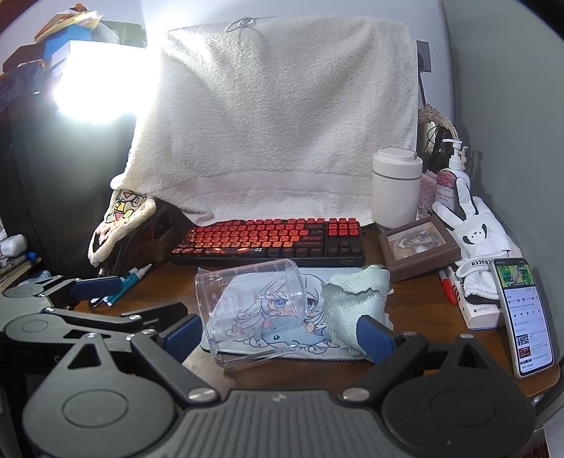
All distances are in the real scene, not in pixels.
Please compute the straight-line distance between the spot at column 104, row 204 and the spot at column 395, row 316. Answer: 573 mm
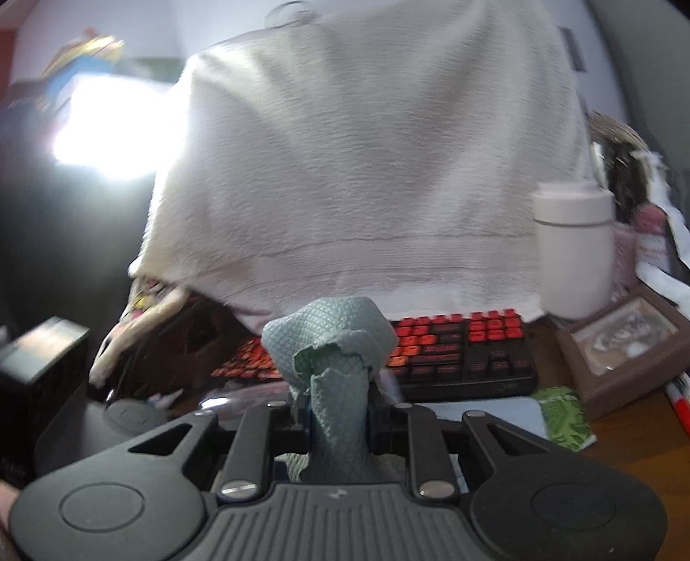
Please compute the straight-line distance between the spot at column 53, row 332 and the spot at column 355, row 441. Answer: 165 mm
